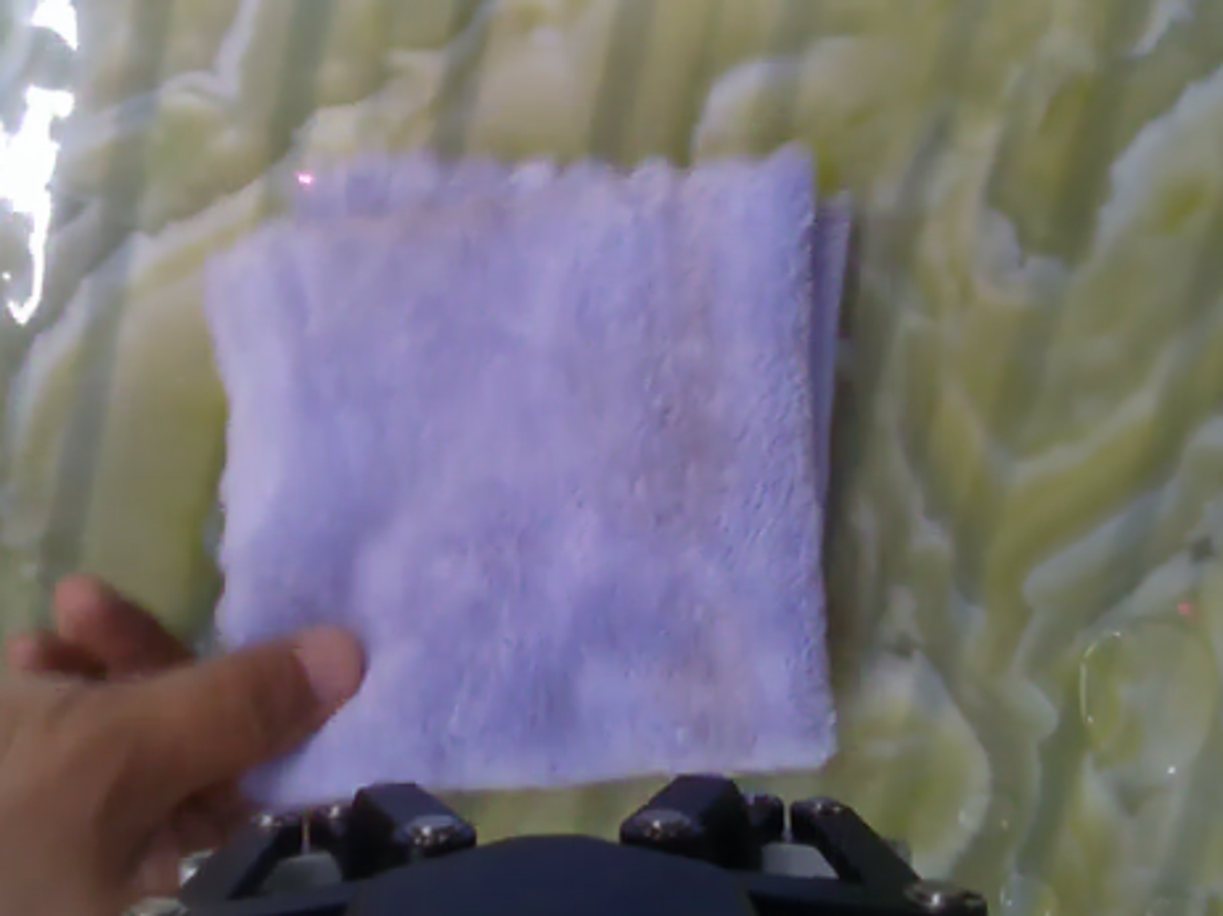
Not the length, the width: how wide is the cloth @ (525, 342) in m?
0.15
How far does the camera sit from the cloth @ (525, 342) in m?
0.30
